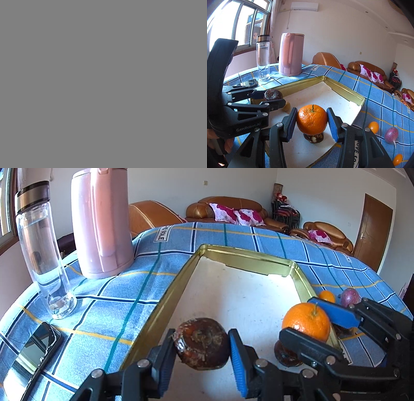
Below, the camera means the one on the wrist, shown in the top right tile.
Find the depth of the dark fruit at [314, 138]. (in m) 0.122 metres.
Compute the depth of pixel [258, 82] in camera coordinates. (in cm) 30.2 centimetres.
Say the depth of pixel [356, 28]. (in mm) 1735 millimetres.
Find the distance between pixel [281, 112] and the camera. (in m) 0.186 metres.
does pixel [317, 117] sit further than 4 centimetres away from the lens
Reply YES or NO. YES.
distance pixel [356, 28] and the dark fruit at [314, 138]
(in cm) 302.5 centimetres.
